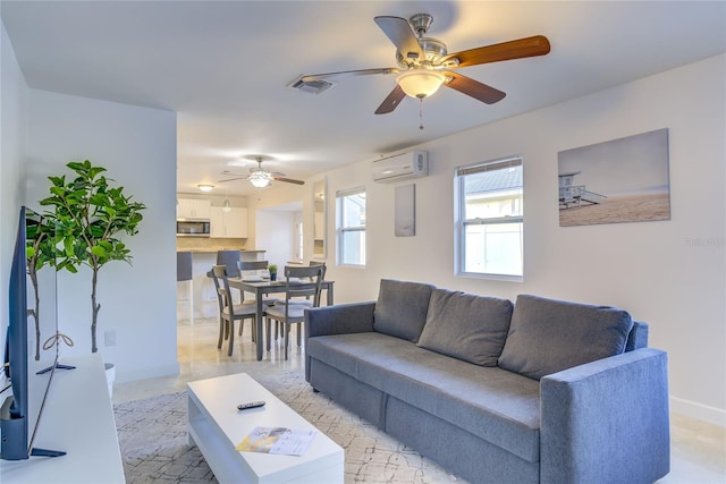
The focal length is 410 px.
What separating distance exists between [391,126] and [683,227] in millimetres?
2581

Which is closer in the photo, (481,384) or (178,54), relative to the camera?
(481,384)

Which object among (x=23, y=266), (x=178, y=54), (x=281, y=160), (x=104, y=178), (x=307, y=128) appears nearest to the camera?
(x=23, y=266)

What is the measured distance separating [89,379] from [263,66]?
6.83 feet

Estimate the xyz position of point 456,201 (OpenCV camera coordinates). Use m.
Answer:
(1.01, -0.44, 4.48)

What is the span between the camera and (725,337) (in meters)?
2.61

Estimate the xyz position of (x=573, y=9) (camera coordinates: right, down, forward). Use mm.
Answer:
(1065, -1177, 2096)

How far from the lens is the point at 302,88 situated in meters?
2.95

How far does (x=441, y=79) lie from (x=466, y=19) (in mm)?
325

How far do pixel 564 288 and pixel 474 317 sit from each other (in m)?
1.31

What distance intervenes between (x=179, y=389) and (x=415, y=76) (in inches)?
116

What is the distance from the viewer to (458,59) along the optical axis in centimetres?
207

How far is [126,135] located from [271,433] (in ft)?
9.98

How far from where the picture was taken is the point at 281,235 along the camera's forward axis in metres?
9.59

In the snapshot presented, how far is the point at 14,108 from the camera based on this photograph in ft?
8.46

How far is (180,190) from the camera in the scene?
8609mm

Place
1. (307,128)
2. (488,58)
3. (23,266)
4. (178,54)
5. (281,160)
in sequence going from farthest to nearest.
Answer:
1. (281,160)
2. (307,128)
3. (178,54)
4. (488,58)
5. (23,266)

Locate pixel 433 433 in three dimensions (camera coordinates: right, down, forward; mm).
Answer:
(360, 974, 2104)

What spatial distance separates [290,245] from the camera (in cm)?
970

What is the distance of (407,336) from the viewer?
3.07m

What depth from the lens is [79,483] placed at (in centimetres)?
104

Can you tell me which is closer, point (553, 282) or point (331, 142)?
point (553, 282)

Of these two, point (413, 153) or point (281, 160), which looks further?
point (281, 160)
